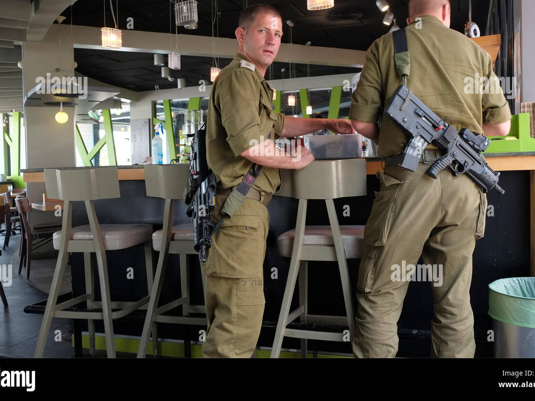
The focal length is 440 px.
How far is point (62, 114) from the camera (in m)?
6.750
